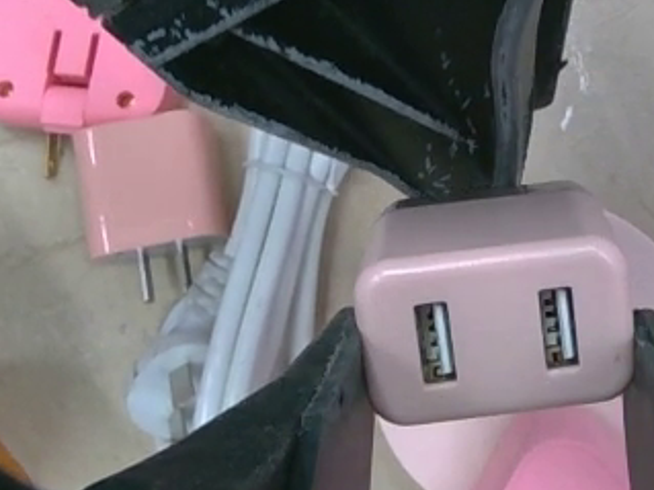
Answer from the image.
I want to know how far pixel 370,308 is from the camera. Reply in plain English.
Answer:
Relative to the camera, pixel 370,308 sits at a depth of 0.129 metres.
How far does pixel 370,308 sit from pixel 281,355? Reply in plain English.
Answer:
The actual distance between pixel 281,355 and pixel 370,308 is close to 0.162 metres.
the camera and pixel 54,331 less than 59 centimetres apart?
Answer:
Yes
